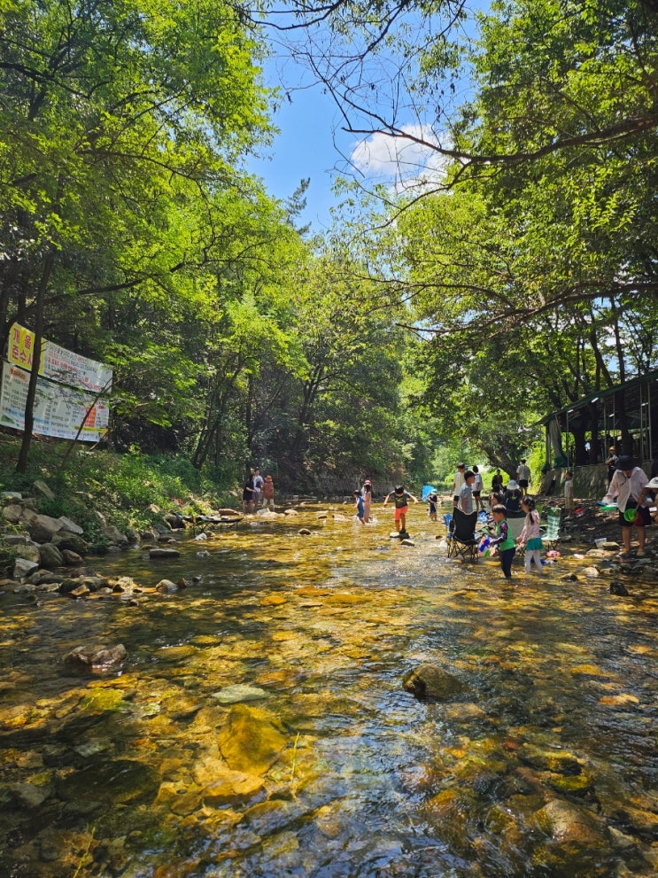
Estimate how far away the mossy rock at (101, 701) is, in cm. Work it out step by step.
Endpoints: (81, 700), (123, 699)
Physical span ≈ 35.5 cm
Apparent span = sqrt((123 - 81)^2 + (700 - 699)^2) = 42 px
Focal length ≈ 470 px
Distance = focal length * physical span / apparent span = 470 * 35.5 / 42 = 397.3 cm
